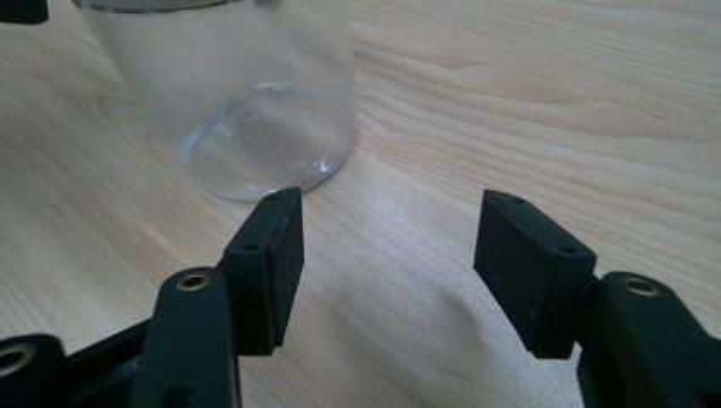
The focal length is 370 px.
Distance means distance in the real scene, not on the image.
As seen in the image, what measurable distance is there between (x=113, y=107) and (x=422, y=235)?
16.8 cm

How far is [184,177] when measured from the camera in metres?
0.155

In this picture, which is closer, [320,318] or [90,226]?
[320,318]

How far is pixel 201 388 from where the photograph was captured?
0.147 ft

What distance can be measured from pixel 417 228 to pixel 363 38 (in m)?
0.130

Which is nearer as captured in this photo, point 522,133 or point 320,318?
point 320,318

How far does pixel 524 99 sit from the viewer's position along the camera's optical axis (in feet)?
0.560

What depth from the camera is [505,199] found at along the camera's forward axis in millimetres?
91

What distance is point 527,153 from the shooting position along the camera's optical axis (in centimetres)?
15.1

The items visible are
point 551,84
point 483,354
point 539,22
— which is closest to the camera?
point 483,354

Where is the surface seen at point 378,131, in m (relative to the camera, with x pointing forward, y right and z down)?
(0.164, 0.008, -0.032)

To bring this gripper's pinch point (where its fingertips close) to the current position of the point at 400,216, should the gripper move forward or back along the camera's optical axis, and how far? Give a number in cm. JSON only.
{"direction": "forward", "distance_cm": 2.4}

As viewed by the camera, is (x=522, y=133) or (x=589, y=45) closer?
(x=522, y=133)

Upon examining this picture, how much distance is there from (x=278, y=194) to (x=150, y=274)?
0.069 meters

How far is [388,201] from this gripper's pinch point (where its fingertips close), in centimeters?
2.9

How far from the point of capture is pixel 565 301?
7.0 cm

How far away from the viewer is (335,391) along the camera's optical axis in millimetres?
103

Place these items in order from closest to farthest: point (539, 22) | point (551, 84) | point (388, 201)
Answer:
point (388, 201) → point (551, 84) → point (539, 22)

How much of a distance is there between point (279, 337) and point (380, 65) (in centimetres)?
15.8

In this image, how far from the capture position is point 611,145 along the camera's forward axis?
0.494 feet

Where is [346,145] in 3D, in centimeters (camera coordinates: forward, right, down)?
(15.0, -0.6, -2.4)

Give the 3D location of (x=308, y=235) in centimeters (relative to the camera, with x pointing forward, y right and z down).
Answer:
(13.4, -1.8, 1.1)

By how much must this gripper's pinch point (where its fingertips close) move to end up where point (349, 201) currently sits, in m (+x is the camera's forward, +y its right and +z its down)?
(0.029, -0.013, -0.007)

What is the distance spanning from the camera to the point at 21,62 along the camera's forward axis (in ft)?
0.716

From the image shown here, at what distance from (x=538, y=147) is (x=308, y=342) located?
0.388ft

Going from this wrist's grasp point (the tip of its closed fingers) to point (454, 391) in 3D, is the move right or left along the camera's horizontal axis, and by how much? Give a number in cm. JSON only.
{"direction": "right", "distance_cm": 1.7}

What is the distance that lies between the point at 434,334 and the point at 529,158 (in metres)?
0.083
